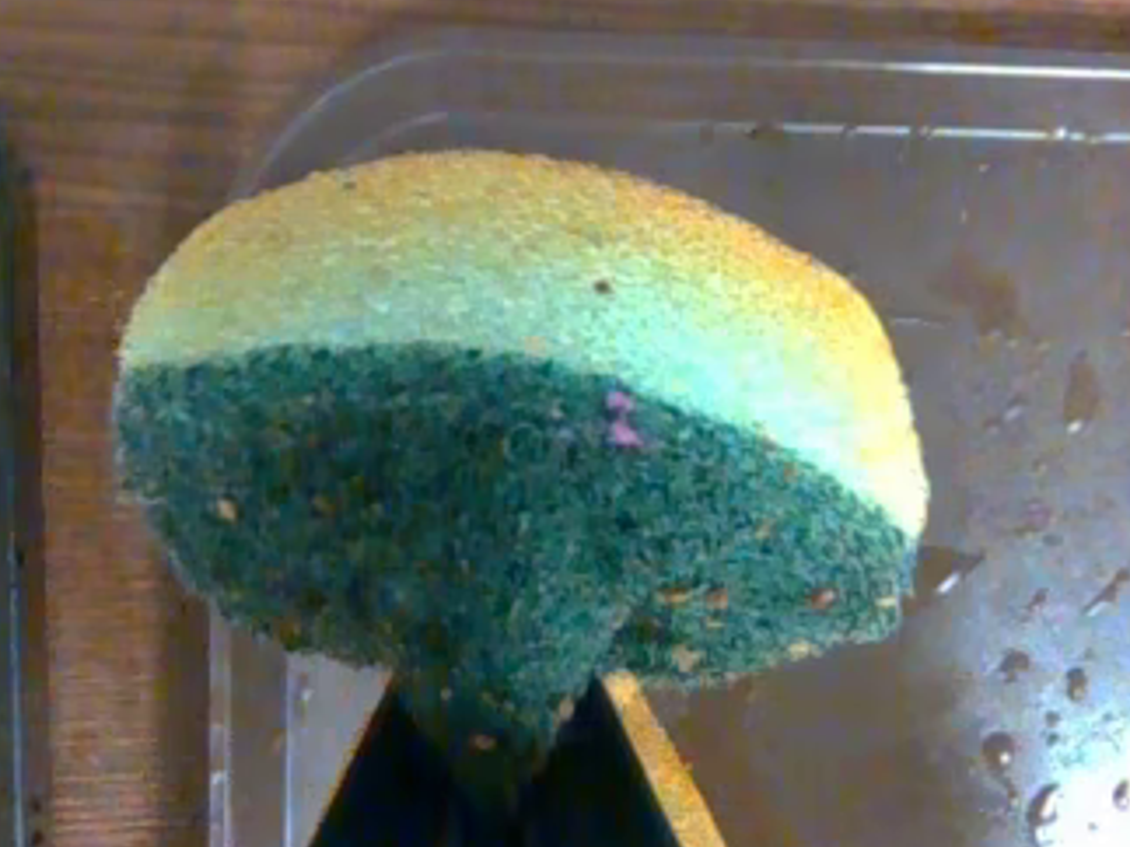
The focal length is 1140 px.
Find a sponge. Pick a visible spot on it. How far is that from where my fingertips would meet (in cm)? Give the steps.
Where the fingertips would meet: pixel (498, 698), depth ~ 9.5 cm
Sponge: pixel (523, 453), depth ~ 6.9 cm
Ahead = object depth - fingertip depth = 6.9 - 9.5 = -2.6 cm
Right of the fingertips ~ 0.2 cm
Down from the fingertips ~ -2.4 cm
Distance = sqrt(ahead**2 + right**2 + down**2) = sqrt((-2.6)**2 + 0.2**2 + (-2.4)**2) = 3.5 cm
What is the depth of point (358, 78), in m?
0.220
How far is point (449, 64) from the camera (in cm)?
22.2
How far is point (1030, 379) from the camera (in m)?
0.247
